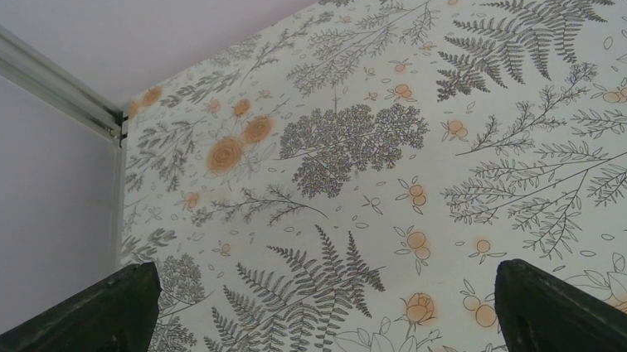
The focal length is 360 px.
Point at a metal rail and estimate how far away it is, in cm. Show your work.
Position in the image: (31, 62)
Opposite edges: (30, 92), (51, 62)
Apparent size = √((51 - 30)² + (92 - 62)²) = 37 px
Actual size ≈ 4.2 cm
Depth = focal length × actual size / apparent size = 360 × 4.2 / 37 = 40.9 cm
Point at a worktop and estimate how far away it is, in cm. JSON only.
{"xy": [478, 144], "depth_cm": 26.6}
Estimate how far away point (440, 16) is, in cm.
33.7
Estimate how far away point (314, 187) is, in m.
0.298
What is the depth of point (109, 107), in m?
0.466
